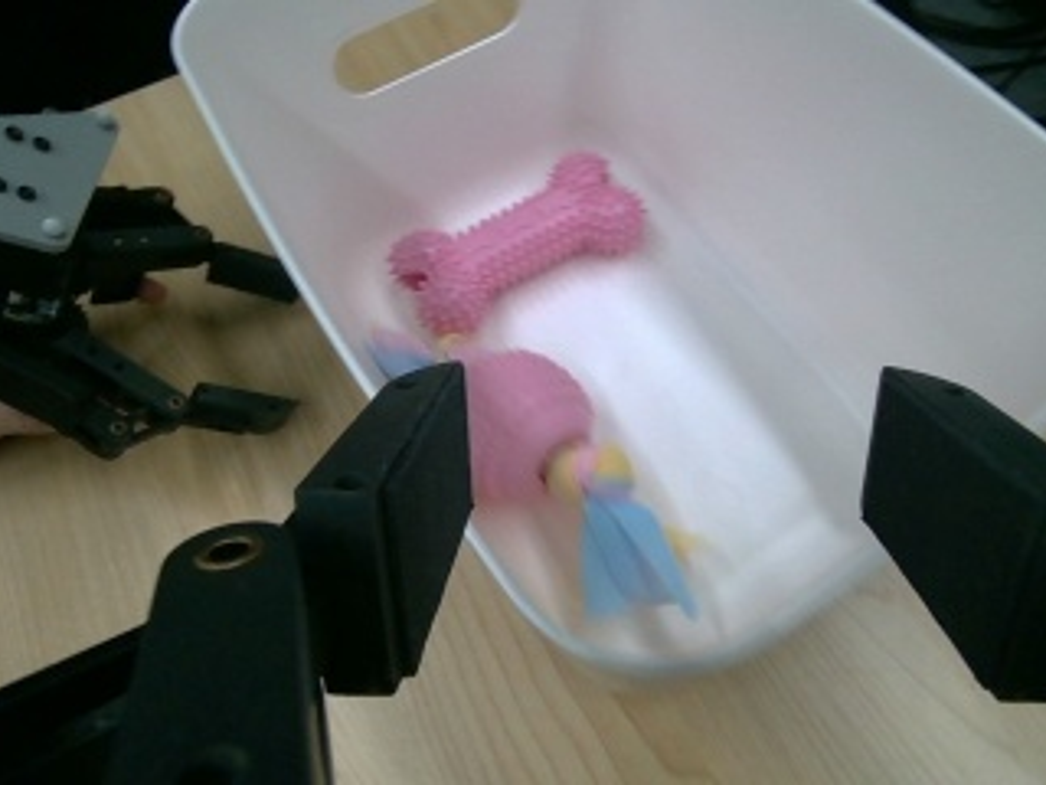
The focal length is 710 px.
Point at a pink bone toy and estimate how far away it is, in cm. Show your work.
Position in the image: (514, 246)
Edges: (414, 298), (630, 189)
Size in pixels = √((630 - 414)² + (298 - 189)²) = 242 px
Actual size ≈ 11.2 cm
Distance = focal length × actual size / size in pixels = 710 × 11.2 / 242 = 32.9 cm
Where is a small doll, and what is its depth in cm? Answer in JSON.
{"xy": [573, 475], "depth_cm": 27.4}
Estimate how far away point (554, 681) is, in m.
0.27
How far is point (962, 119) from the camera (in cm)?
20.3
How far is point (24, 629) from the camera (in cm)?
28.1
